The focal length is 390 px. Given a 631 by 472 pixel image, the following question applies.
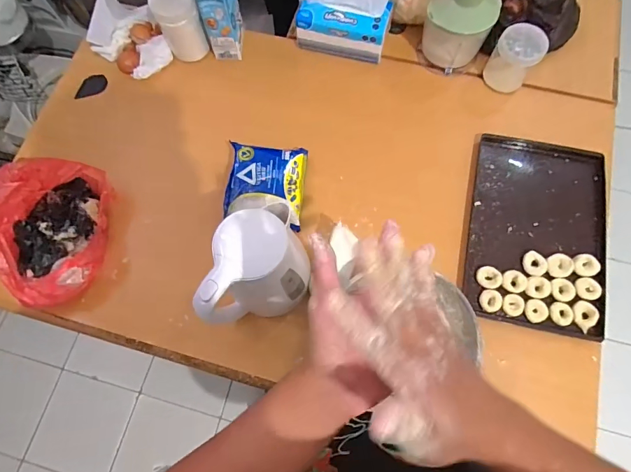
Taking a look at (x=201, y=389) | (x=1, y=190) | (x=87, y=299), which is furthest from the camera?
(x=201, y=389)

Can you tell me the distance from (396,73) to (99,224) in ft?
2.191

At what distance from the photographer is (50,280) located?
26.61 inches

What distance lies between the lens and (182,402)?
52.91 inches

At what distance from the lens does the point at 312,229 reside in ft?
2.481

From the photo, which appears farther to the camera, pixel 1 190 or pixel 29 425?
pixel 29 425

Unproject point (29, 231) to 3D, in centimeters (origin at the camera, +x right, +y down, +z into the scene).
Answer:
(-49.0, -0.8, 67.0)

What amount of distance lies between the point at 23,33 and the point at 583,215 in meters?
1.478

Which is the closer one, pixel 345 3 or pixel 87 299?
pixel 87 299

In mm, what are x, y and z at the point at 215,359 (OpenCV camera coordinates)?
(-173, 214, 680)

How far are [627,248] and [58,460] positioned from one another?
2.193 m

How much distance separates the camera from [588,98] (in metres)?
0.797

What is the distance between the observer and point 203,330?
69.8cm

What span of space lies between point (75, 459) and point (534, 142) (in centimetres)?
158.0

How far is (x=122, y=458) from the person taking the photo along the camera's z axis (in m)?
1.257

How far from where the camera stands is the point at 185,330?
701 millimetres

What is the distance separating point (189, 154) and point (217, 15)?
0.896 feet

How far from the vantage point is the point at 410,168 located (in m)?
0.759

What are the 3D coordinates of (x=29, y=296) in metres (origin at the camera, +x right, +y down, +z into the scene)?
(-0.492, 0.105, 0.673)

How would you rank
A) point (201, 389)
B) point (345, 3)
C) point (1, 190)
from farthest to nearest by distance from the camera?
point (201, 389)
point (345, 3)
point (1, 190)

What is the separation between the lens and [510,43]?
0.729 meters

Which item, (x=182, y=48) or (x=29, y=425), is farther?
(x=29, y=425)

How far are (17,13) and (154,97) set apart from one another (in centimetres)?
60.6
